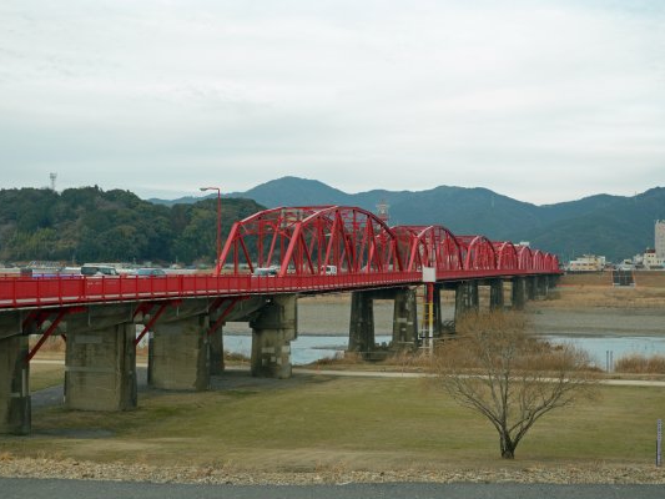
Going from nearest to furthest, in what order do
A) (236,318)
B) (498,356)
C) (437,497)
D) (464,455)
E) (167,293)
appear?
(437,497) < (464,455) < (498,356) < (167,293) < (236,318)

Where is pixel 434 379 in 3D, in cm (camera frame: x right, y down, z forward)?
(471, 600, 4132)

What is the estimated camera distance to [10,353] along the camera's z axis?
3910 centimetres

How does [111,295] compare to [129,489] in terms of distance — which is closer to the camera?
[129,489]

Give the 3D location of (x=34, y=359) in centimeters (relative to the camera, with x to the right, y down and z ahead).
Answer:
(-2422, 897, 7282)

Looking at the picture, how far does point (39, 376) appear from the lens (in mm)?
61832

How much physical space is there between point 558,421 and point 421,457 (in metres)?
13.4

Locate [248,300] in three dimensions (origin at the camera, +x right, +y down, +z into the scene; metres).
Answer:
(-5.98, 3.62, 64.17)

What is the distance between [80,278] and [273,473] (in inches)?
676

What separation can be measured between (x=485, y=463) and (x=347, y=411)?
682 inches

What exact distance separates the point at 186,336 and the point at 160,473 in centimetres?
3160

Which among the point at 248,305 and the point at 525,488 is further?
the point at 248,305

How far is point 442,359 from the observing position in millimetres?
42229

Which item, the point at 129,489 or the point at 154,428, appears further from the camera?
the point at 154,428

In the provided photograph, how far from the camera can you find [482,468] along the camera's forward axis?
94.1ft

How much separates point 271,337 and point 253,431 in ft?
78.6

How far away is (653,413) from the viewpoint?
4594 centimetres

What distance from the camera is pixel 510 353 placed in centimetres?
3892

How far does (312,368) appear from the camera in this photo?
70.8m

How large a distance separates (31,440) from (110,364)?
10.6 metres

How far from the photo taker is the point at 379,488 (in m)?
24.8

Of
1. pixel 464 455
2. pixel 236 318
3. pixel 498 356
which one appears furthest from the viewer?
pixel 236 318

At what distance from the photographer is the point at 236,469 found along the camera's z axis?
2813 centimetres
